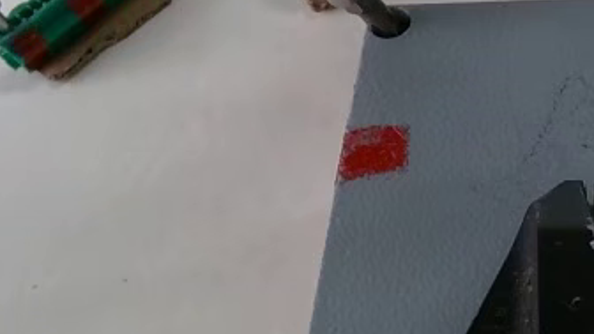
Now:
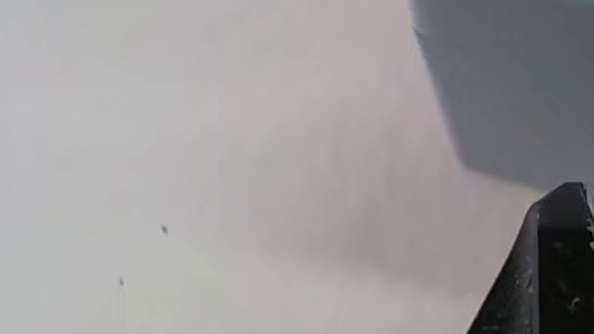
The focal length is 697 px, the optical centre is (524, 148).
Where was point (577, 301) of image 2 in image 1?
on the gripper
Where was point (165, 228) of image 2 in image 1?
out of view
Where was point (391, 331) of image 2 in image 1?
out of view
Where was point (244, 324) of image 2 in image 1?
out of view
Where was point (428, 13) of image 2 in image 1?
moved
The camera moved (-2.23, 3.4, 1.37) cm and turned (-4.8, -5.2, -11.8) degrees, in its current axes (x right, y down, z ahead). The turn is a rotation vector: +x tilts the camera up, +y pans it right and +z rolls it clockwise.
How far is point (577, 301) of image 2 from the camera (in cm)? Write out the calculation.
Same point in image 1: it moves with the camera, so can't triangulate
Depth by eye ≈ 6.8 cm
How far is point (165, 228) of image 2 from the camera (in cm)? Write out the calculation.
Same point in image 1: out of view, so can't triangulate
Depth by eye ≈ 13.7 cm
